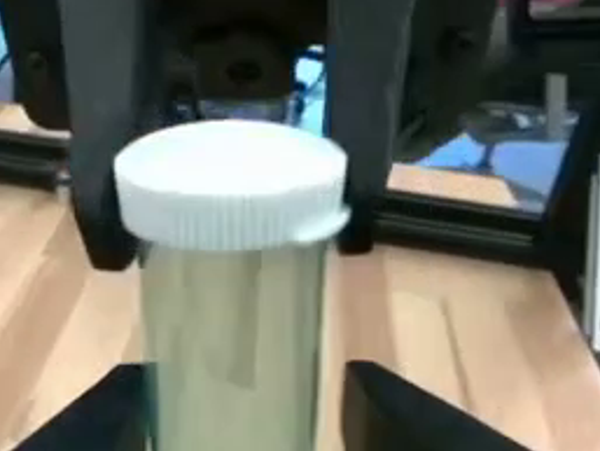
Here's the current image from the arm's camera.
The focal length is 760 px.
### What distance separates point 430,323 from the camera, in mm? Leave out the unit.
568

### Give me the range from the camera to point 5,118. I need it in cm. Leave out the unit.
74.1

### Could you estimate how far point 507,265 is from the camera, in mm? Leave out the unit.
670

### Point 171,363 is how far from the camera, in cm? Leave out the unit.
8.6

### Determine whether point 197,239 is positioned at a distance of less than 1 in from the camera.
No.

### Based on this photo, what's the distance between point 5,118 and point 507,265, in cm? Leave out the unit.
49.7

